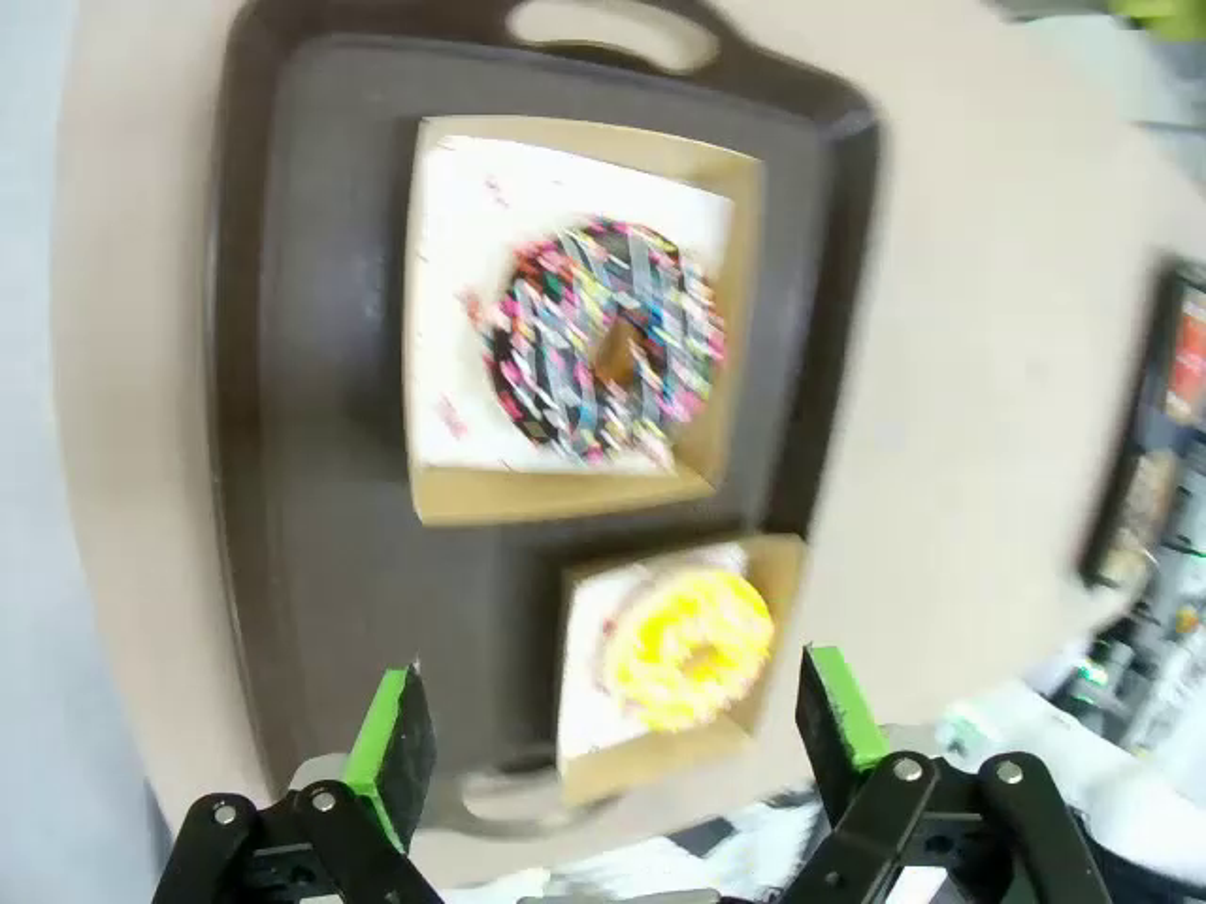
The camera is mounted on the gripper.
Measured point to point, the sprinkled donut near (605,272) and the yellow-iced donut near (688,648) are 19 cm apart.
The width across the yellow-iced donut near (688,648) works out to 9 cm.
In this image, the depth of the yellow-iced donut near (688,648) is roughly 33 cm.
